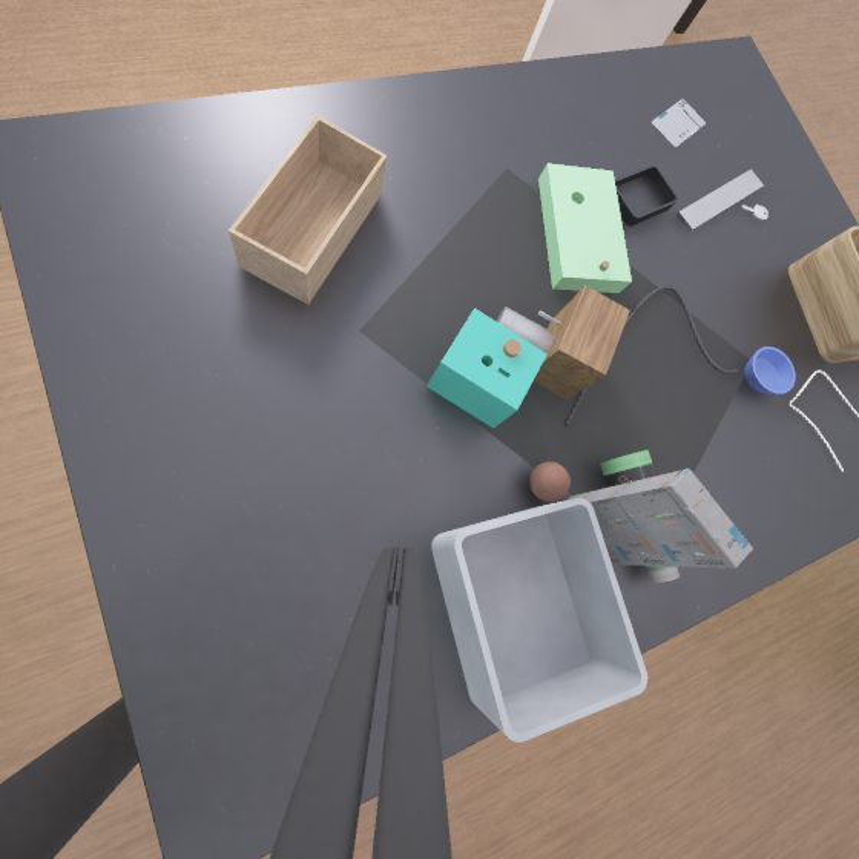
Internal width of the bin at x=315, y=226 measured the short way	7.9cm
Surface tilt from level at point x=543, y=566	0°
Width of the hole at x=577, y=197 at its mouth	1.8cm
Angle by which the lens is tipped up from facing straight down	19°
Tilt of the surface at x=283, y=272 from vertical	0°
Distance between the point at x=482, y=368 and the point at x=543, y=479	13.6cm
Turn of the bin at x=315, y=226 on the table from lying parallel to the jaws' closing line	64°
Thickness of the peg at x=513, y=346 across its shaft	1.8cm
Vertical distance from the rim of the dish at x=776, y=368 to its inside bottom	1.7cm
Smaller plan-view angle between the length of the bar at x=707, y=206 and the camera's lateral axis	35°
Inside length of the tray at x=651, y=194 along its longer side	8.0cm
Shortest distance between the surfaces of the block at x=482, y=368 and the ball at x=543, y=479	6.3cm
